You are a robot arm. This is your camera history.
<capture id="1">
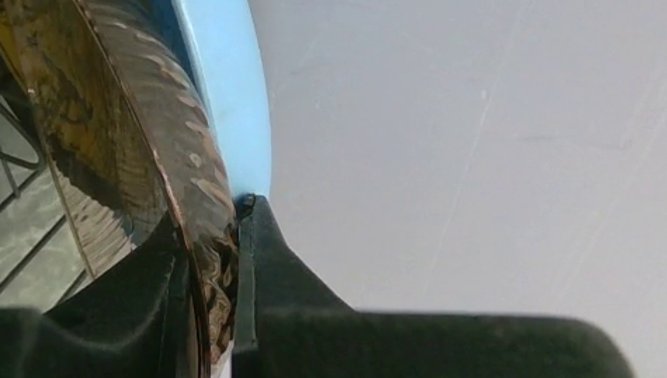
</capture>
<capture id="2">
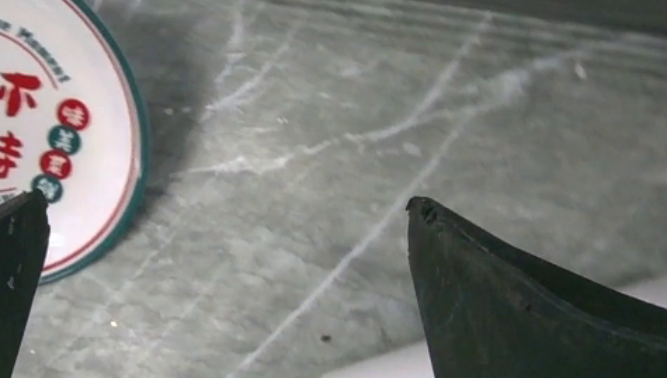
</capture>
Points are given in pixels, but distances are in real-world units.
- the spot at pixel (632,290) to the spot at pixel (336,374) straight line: 12.9 cm
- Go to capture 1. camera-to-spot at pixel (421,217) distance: 34.3 cm
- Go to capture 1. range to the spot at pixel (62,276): 40.4 cm
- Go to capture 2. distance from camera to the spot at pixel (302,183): 31.5 cm
